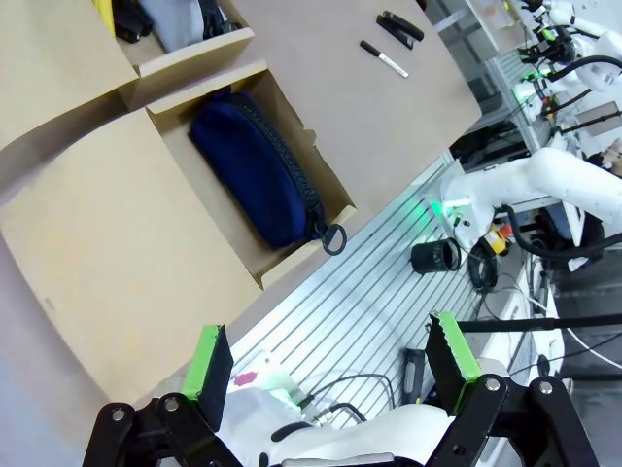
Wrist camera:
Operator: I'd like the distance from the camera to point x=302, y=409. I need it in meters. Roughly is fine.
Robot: ~0.61 m
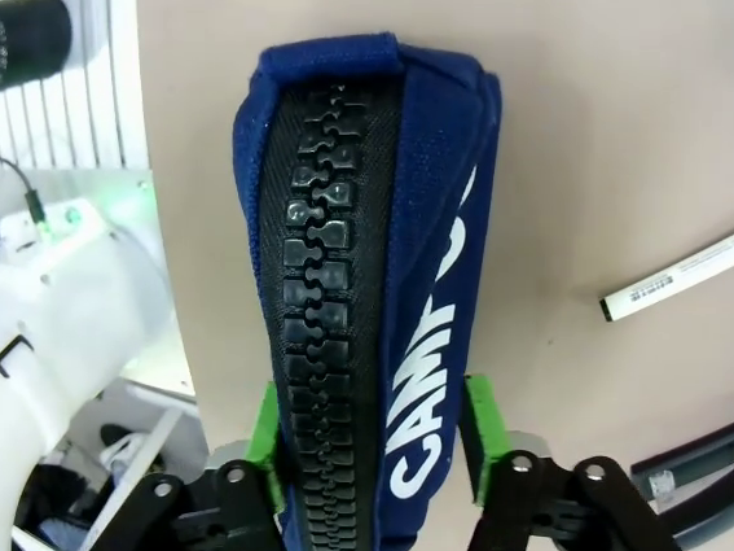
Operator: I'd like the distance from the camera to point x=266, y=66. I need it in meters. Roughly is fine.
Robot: ~0.09 m
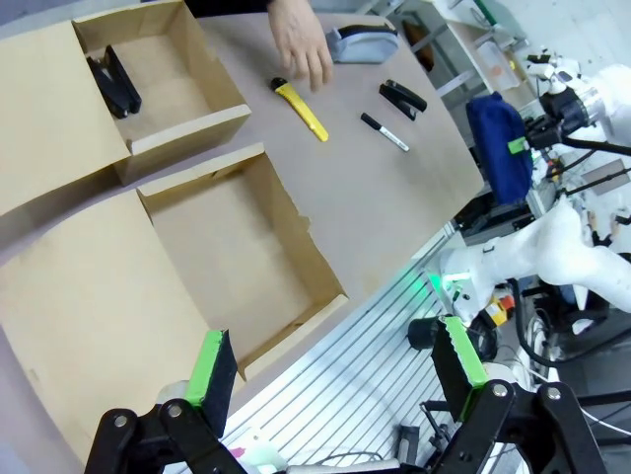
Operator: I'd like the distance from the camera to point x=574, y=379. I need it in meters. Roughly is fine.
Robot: ~2.94 m
